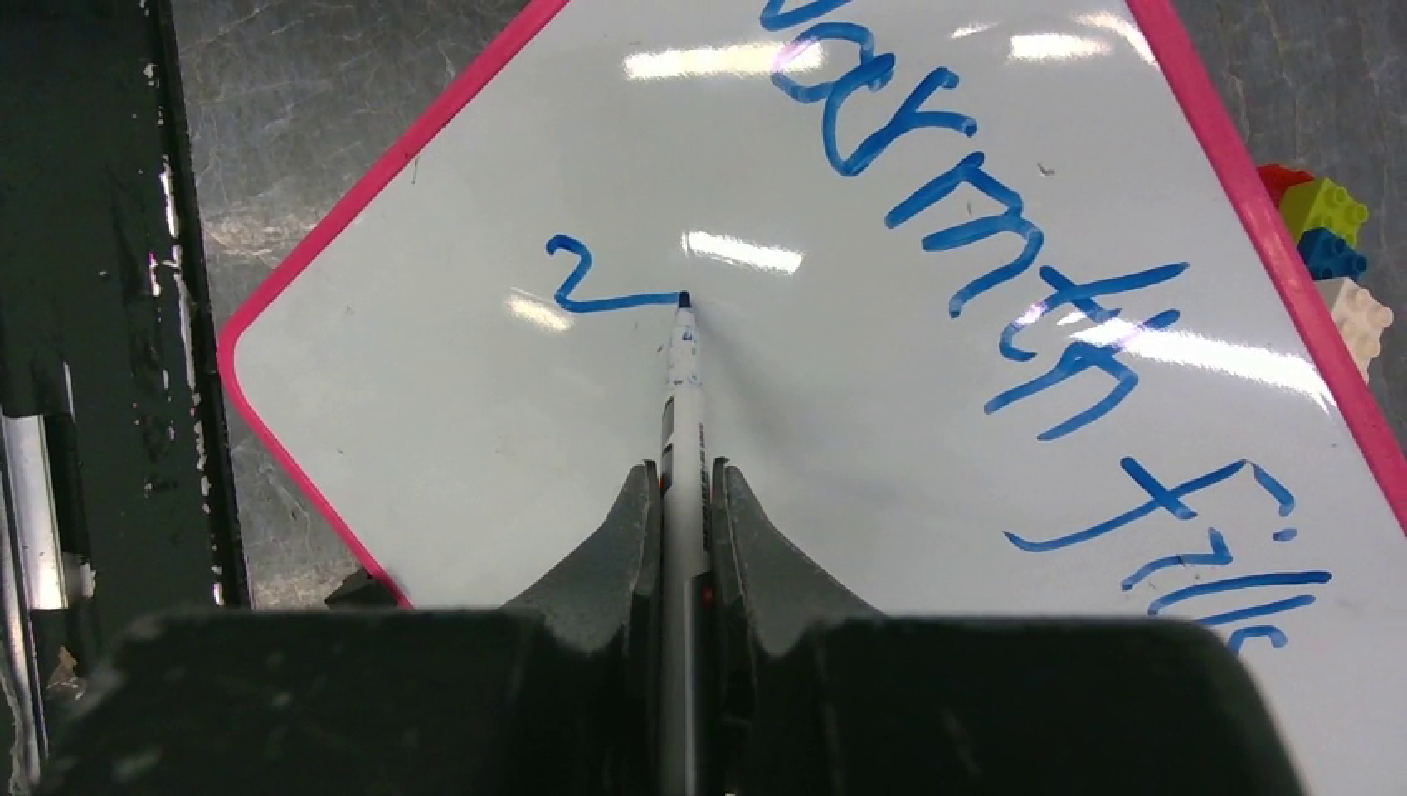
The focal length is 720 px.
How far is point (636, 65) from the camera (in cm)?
16.5
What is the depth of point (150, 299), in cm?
26.1
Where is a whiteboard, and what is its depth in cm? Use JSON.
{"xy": [866, 166], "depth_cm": 15.9}
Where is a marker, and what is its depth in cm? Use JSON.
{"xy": [686, 581], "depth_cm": 8.5}
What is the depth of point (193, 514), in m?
0.265
